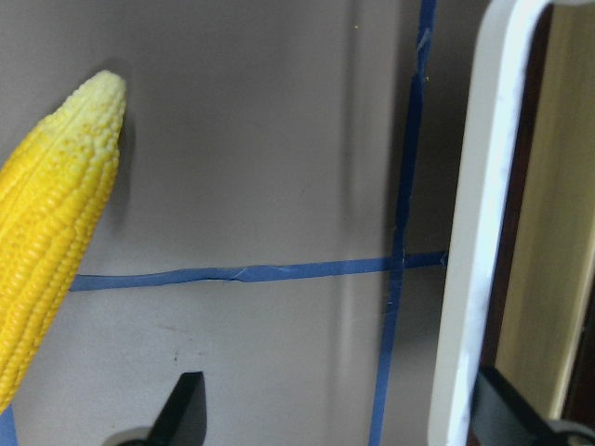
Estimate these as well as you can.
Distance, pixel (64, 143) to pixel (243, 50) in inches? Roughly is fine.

Roughly 4 inches.

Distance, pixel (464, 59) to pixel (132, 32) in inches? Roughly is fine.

Roughly 8 inches.

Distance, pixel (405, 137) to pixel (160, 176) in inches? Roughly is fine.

Roughly 6 inches.

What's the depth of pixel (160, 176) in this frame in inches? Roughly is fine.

Depth: 9 inches.

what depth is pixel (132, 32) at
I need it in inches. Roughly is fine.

About 8 inches.

